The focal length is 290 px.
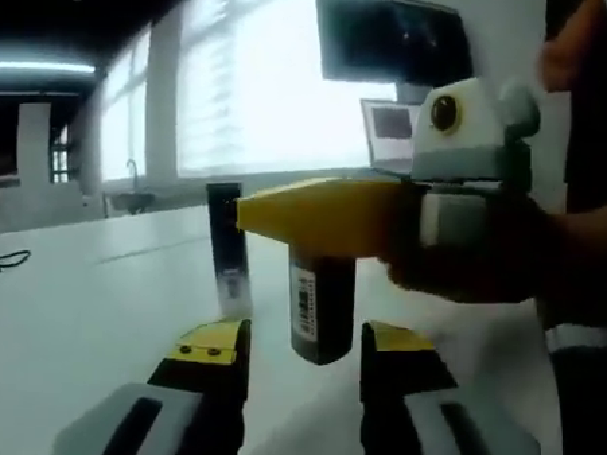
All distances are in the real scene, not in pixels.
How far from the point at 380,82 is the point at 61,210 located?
171.3 cm

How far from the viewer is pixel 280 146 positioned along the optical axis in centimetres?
152.8

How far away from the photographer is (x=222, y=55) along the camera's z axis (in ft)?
5.399

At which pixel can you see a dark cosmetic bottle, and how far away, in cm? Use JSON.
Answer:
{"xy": [322, 308], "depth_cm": 11.1}

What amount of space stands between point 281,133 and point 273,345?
1.427 meters

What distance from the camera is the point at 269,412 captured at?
147mm

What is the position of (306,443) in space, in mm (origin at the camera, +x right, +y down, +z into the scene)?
(3, 117, 122)

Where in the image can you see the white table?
(54, 334)

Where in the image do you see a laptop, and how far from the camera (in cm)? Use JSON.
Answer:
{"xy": [390, 131], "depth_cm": 96.3}

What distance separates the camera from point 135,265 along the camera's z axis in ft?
1.365

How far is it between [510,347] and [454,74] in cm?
106.4

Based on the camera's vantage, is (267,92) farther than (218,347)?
Yes

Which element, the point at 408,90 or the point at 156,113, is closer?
the point at 408,90

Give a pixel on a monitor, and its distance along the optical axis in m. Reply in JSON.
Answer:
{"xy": [390, 37], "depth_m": 0.828}

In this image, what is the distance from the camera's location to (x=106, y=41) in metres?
2.385

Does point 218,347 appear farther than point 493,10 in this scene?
No

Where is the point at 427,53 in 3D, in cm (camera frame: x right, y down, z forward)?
(47.3, -63.8, 84.9)

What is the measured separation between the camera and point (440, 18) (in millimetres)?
801

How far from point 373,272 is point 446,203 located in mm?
293

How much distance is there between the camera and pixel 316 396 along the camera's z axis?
6.39 inches

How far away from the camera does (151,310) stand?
277 mm
